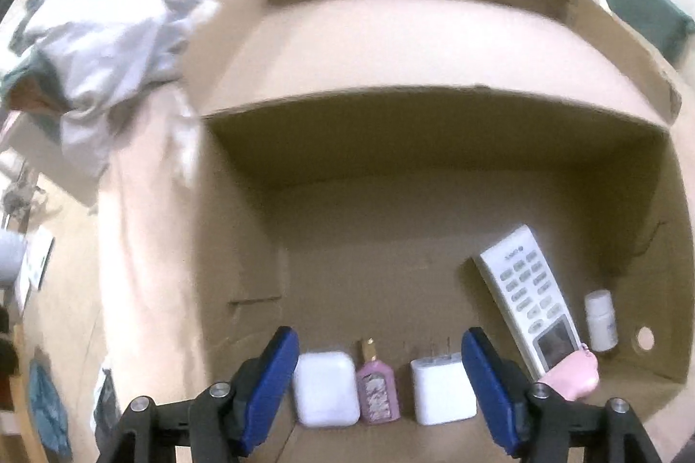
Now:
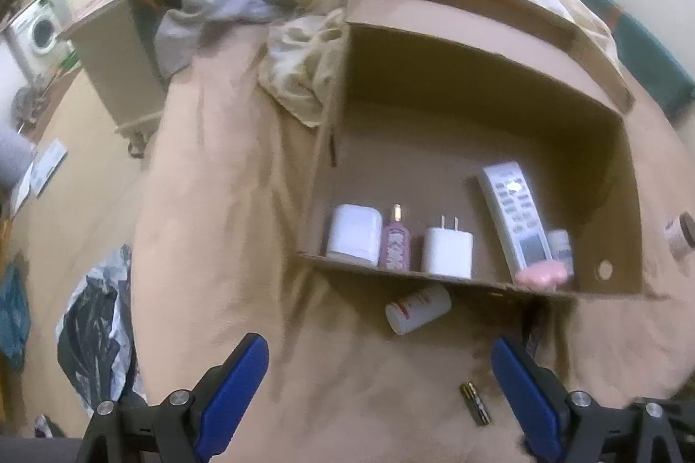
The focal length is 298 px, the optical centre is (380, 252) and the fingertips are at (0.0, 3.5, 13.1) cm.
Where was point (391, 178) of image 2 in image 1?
[355, 297]
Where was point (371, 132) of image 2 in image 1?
[314, 232]
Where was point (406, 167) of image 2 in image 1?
[371, 274]
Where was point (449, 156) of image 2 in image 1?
[429, 237]
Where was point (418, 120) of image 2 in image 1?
[375, 191]
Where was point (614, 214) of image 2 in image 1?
[659, 266]
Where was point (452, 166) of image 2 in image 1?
[438, 253]
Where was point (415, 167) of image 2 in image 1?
[384, 269]
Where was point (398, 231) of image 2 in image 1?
[376, 375]
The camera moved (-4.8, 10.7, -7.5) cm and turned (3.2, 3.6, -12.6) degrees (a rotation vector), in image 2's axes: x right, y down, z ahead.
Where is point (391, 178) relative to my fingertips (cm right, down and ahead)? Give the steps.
Match in image 1: (355, 297)
Lens distortion: small
Without the rotation = (355, 297) rotated by (-3.2, -3.6, 12.6) degrees = (325, 306)
Disparity in y = 306 − 178 = 128 px
Pixels from centre = 306 − 252 = 54 px
Depth = (focal length × move down − pixels from centre × move ahead) ÷ disparity = (298 × 10.7 − 54 × (-7.5)) ÷ 128 = (3188.6 − (-405)) ÷ 128 = 3593.6 ÷ 128 = 28.1 cm
Right of the camera = (x − centre x) × depth ÷ focal length = (391 − 380) × 28.1 ÷ 298 = 1.0 cm
Down from the camera = (y − centre y) × depth ÷ focal length = (178 − 252) × 28.1 ÷ 298 = -7.0 cm
From the fingertips = (right, down, depth) − fingertips = (1.0, -7.0, 28.1) − (0.0, 3.5, 13.1) = (1.0, -10.5, 15.0) cm
Between the fingers? no
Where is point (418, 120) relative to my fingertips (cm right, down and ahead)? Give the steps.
Match in image 1: (375, 191)
Lens distortion: too large to triangulate
Estimated depth ≈ 28.8 cm
Right of the camera ≈ 4.0 cm
Down from the camera ≈ -13.8 cm
From the fingertips = (right, down, depth) − fingertips = (4.0, -13.8, 28.8) − (0.0, 3.5, 13.1) = (4.0, -17.3, 15.7) cm
Between the fingers? no
